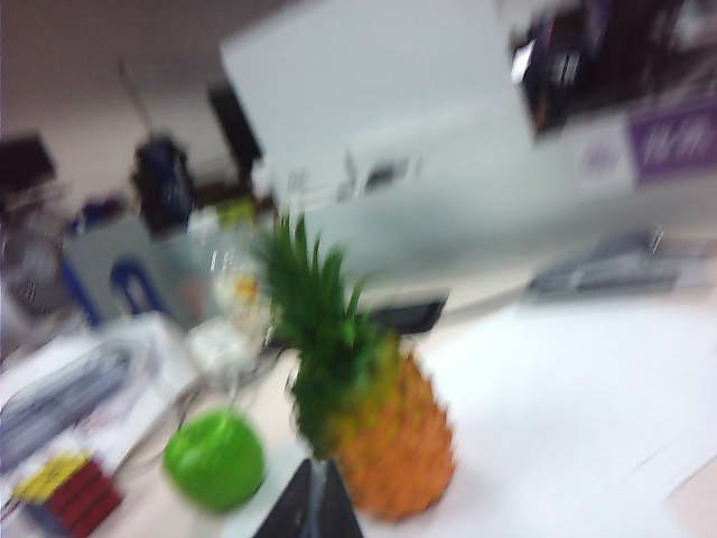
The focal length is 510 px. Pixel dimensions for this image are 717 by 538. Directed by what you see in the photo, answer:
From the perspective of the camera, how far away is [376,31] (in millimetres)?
764

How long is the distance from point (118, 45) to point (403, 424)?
4.72 meters

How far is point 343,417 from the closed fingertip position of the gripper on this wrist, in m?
0.23

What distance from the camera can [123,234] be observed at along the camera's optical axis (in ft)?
2.77

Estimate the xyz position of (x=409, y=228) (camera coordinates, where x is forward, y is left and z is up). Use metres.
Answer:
(0.713, -0.062, 0.055)

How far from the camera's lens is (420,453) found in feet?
1.09

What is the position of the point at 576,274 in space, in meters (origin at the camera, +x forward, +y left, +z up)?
(0.546, -0.226, -0.007)

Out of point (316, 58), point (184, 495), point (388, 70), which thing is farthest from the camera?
point (316, 58)

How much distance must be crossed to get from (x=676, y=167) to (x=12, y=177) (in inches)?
155.63

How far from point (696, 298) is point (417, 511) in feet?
1.08

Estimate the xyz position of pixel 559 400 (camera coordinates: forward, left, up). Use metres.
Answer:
(0.409, -0.155, -0.106)

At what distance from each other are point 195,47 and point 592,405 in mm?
4887

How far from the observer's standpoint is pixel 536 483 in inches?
13.41

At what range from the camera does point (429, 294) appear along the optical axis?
708mm

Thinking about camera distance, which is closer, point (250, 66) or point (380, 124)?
point (380, 124)

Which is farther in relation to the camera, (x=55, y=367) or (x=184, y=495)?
(x=55, y=367)

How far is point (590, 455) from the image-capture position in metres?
0.35

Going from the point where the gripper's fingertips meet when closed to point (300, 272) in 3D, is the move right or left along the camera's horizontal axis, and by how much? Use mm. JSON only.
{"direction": "left", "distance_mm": 33}

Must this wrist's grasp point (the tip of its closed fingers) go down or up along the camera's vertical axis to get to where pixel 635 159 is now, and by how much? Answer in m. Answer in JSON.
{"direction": "up", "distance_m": 0.154}

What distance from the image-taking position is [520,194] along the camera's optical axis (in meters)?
0.63

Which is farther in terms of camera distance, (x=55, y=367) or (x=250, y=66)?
(x=250, y=66)

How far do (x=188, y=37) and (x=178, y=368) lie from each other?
4565 millimetres

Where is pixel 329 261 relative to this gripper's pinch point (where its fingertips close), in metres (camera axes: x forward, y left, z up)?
(0.235, 0.014, 0.041)

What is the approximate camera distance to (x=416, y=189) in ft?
2.24

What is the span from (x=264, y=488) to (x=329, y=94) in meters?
0.64

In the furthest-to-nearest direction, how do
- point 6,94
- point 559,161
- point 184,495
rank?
1. point 6,94
2. point 559,161
3. point 184,495

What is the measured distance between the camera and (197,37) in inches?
177.59
